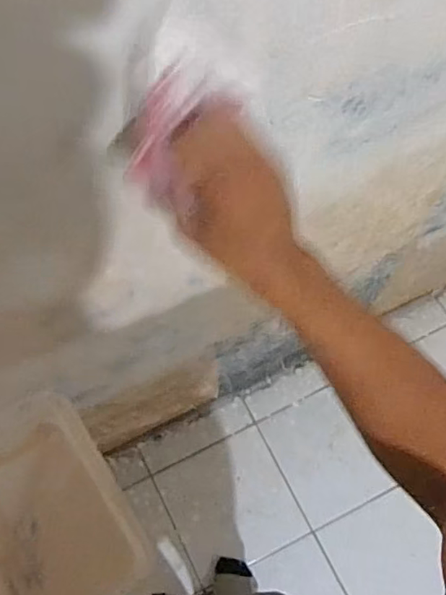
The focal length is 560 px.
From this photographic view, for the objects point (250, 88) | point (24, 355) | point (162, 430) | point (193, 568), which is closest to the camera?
point (250, 88)

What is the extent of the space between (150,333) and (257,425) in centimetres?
64.6

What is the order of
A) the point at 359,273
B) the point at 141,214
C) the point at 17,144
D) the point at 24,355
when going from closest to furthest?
the point at 17,144
the point at 141,214
the point at 24,355
the point at 359,273

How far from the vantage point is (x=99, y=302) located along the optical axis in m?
0.634

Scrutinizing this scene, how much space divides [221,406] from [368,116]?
93.3cm

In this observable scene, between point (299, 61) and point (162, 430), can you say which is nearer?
point (299, 61)

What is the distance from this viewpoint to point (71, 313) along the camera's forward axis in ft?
2.027

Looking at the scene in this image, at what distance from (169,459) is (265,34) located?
111.0 cm

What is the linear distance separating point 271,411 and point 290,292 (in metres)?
1.011

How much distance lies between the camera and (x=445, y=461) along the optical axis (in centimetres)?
38.2

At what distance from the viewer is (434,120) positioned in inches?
26.24

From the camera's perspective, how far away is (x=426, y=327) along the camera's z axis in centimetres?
150.4

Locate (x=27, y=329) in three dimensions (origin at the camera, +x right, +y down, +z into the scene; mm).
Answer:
(-211, 35, 603)

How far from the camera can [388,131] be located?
63.2 cm

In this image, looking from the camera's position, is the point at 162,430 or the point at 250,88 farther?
the point at 162,430

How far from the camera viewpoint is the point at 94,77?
37.9 centimetres

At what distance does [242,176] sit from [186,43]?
0.089m

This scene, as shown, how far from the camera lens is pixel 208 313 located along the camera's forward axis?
0.874m

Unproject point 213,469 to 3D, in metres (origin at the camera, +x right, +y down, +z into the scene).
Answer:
(-0.024, 0.422, 1.347)

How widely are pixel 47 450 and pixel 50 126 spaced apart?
0.844 feet

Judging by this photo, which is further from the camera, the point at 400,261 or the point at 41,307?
the point at 400,261

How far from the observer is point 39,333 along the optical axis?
0.624 m

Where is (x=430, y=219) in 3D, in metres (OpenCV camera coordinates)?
(0.343, -0.126, 0.962)
